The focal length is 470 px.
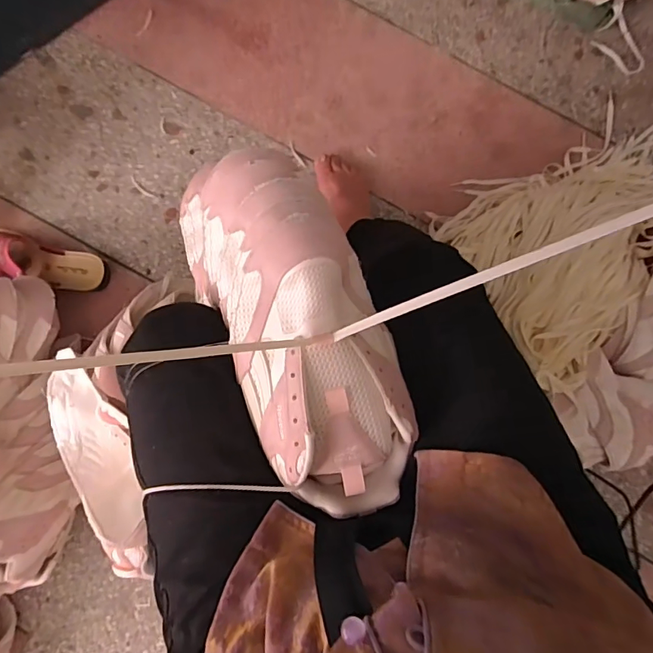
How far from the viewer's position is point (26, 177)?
790 mm

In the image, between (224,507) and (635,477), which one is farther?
(635,477)

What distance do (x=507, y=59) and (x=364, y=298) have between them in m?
0.72

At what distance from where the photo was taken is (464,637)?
189 mm

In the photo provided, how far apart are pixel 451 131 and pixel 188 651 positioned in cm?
84.8

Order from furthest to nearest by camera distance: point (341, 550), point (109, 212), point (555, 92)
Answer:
point (555, 92) > point (109, 212) > point (341, 550)

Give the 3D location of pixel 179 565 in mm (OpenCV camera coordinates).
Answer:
(-113, 182, 353)

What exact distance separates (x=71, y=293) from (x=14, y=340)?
15.8 centimetres

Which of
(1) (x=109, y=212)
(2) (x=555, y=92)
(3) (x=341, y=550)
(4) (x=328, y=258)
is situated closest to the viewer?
(3) (x=341, y=550)

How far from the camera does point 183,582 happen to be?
1.150ft

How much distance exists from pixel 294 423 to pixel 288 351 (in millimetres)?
53

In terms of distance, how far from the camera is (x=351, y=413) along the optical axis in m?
0.35

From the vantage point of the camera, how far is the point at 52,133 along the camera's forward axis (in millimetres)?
802

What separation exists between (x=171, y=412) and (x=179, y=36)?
75.2cm

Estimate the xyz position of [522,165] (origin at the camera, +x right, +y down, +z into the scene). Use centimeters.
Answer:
(34.7, -28.7, 86.5)

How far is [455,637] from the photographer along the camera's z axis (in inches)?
7.42

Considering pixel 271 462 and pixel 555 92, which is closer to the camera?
pixel 271 462

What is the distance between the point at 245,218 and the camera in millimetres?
377

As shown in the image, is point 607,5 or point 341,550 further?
point 607,5

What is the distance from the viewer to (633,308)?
2.309 ft

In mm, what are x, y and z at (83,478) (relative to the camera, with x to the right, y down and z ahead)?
(-295, 183, 554)

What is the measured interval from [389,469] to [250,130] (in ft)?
2.13

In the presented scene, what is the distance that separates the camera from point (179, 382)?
1.239 feet
